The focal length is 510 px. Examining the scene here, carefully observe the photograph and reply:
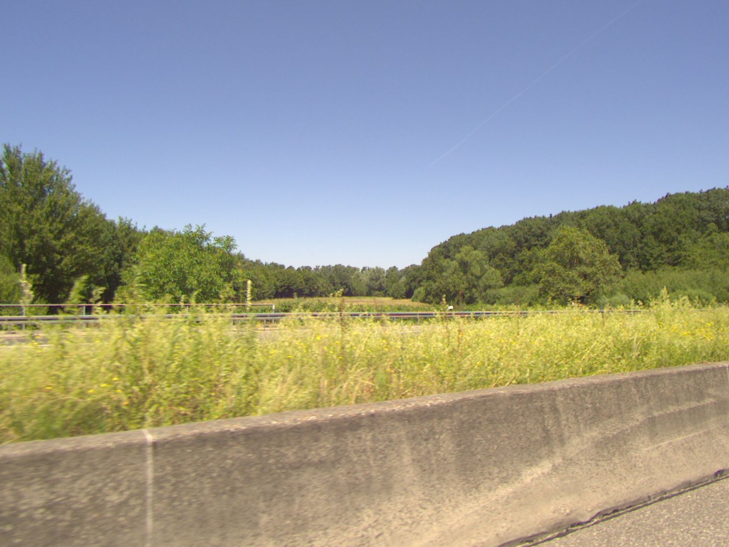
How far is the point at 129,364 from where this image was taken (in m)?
2.84

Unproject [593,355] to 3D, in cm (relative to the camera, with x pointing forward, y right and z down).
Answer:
(470, 205, 72)

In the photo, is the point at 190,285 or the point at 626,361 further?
the point at 190,285

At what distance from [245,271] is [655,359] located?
24585 millimetres

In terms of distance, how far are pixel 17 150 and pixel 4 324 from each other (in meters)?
19.4

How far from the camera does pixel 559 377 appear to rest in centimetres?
410

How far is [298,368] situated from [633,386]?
2578mm

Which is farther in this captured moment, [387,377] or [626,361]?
[626,361]

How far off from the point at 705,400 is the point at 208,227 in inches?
1056

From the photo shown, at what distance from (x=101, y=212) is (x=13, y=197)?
5700mm

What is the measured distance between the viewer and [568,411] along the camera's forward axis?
3.58 metres

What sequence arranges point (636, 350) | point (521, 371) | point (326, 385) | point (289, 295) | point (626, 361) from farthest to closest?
point (289, 295)
point (636, 350)
point (626, 361)
point (521, 371)
point (326, 385)

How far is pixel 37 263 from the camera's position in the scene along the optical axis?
108ft

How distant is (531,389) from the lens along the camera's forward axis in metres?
3.45

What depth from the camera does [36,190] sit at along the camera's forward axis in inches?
1337

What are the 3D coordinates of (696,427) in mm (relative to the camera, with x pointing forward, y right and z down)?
(4482, 2809, 1257)

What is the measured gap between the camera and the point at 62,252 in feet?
108

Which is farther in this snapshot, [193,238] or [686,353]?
[193,238]

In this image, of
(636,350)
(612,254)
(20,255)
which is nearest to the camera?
(636,350)

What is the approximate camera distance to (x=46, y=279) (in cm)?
3412

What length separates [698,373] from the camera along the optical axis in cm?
458

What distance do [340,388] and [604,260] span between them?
79.7 meters

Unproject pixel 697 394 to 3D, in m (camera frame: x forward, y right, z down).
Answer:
(4.56, 2.87, 1.01)
